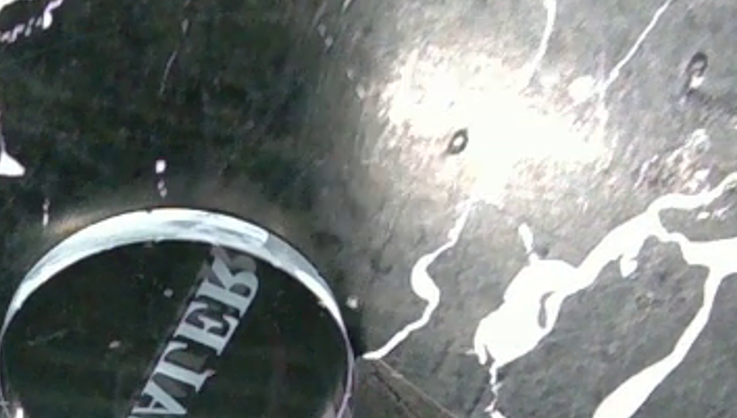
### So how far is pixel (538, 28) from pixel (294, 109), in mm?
~35 millimetres

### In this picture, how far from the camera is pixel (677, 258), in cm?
~15.4 centimetres

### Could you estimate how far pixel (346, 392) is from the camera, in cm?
~14.9 centimetres

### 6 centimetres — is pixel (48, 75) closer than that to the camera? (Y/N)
N

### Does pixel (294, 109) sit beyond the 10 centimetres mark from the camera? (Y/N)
Y

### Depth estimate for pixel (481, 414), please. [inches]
~6.4 inches

